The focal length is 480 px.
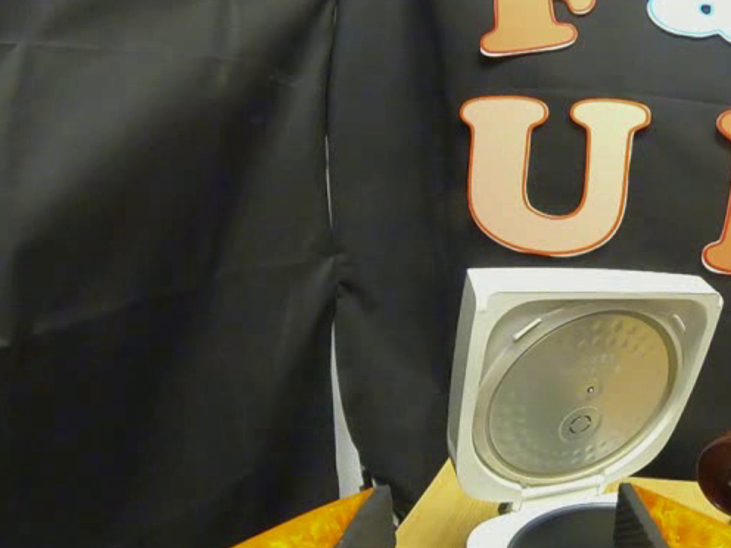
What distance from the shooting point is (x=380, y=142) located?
0.88 m

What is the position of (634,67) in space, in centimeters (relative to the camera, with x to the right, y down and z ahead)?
(41.4, -40.9, 62.2)

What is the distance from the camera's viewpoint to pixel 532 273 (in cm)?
31.4

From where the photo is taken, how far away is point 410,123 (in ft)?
2.83

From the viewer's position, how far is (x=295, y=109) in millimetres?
842

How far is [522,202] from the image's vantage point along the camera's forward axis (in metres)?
0.76

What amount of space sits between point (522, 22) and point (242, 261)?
678mm

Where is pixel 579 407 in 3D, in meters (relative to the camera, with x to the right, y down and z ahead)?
(0.172, 0.125, 0.342)

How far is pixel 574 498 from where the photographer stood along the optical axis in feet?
1.21

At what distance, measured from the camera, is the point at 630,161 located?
0.65 metres

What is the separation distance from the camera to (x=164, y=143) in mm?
627

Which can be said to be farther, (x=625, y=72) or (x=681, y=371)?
(x=625, y=72)

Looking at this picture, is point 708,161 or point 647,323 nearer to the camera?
point 647,323

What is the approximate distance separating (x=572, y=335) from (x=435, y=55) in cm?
74.4

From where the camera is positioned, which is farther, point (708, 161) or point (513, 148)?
point (513, 148)

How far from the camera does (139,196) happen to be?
23.75 inches

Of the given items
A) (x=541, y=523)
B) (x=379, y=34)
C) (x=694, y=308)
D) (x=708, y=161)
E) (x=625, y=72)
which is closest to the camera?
(x=694, y=308)

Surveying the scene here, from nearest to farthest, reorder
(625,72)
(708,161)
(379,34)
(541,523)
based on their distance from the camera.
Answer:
(541,523), (708,161), (625,72), (379,34)

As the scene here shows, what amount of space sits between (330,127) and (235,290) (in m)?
0.42

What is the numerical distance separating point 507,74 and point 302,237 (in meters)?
0.50

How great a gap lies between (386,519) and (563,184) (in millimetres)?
708

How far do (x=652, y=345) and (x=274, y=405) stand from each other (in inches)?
26.46

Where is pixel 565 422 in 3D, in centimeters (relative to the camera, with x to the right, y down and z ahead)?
(16.1, 14.1, 34.7)
